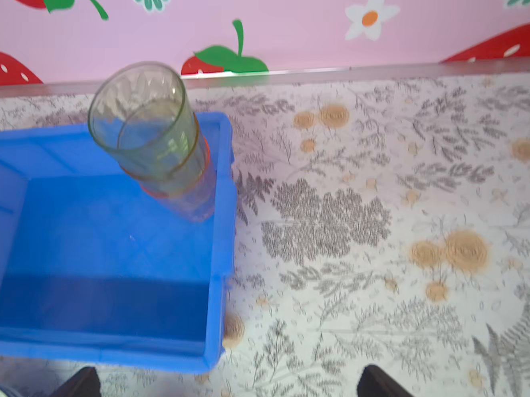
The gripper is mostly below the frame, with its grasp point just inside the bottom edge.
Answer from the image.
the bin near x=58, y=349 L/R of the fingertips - Left
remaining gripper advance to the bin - 116 mm
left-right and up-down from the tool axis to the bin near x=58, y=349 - Left by 156 mm, down by 118 mm
